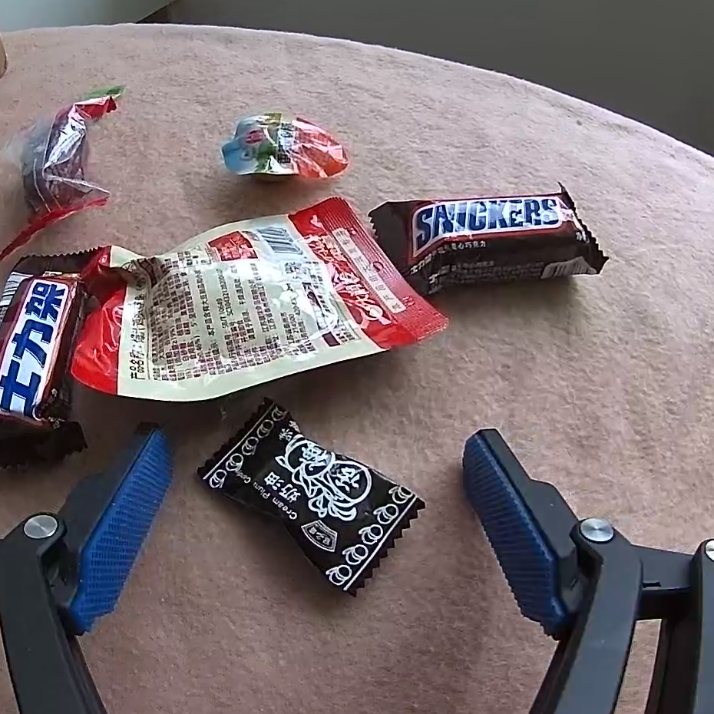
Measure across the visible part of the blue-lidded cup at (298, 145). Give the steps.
True size ≈ 4.8 cm
Edges: (224, 142), (344, 148)
Size in the image = √((344 - 224)² + (148 - 142)²) = 120 px
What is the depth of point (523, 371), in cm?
13.3
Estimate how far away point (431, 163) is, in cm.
18.9
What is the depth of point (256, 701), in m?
0.08
